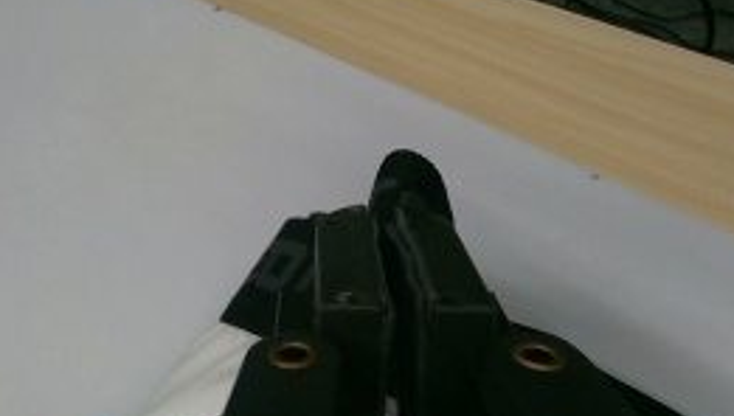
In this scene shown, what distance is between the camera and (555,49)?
293mm

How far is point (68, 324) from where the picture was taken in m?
0.215

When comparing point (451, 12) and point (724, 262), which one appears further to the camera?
point (451, 12)

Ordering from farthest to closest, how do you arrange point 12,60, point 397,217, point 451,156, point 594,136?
point 12,60
point 594,136
point 451,156
point 397,217

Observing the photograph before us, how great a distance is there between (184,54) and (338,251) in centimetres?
23.1

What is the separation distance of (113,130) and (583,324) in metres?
0.210

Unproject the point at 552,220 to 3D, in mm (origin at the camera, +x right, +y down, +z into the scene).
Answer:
(64, 4, 219)

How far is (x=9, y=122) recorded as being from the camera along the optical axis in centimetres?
28.2

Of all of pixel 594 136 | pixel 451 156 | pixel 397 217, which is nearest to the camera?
pixel 397 217

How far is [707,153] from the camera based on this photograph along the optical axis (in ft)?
0.829

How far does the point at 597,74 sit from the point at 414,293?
0.233 m

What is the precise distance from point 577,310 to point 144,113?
199mm

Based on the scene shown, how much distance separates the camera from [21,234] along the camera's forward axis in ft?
0.794

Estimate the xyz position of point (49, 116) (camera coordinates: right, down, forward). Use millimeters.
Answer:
(-153, -44, 280)

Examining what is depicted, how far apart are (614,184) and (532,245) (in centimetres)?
4.0

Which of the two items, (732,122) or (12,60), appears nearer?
(732,122)

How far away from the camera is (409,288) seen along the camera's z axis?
0.084 m

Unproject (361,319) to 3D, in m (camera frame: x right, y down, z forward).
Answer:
(-0.001, 0.014, 0.077)

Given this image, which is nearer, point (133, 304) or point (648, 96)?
point (133, 304)

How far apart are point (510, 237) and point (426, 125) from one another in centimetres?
6.0

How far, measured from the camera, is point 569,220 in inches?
8.58

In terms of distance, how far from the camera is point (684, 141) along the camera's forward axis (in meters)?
0.256

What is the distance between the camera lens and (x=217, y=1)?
0.347 metres
